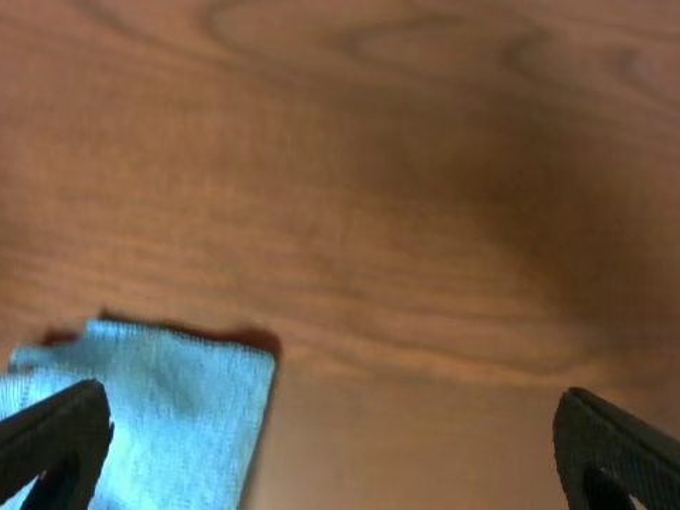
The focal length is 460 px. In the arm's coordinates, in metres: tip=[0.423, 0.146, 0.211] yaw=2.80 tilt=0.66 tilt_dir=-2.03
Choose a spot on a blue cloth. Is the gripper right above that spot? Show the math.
Blue cloth: pixel (187, 383)
Where the gripper would land: (298, 377)
Offset right in the picture: about -0.067 m
Offset up in the picture: about -0.003 m
Picture right, in the arm's axes = (cos(yaw), sin(yaw)) = (cos(2.80), sin(2.80)) = (-0.942, 0.335)
Picture up, in the arm's axes = (-sin(yaw), cos(yaw)) = (-0.335, -0.942)
Move = offset right * picture right + offset up * picture up = -0.067 * (-0.942, 0.335) + (-0.003) * (-0.335, -0.942) = (0.064, -0.020) m
Target = tip + move = (0.423, 0.146) + (0.064, -0.020) = (0.487, 0.126) m
Length of the move = sqrt(0.064^2 + (-0.020)^2) = 0.067 m
Lined up (within 0.02 m)? 0.067 >= 0.02, so no
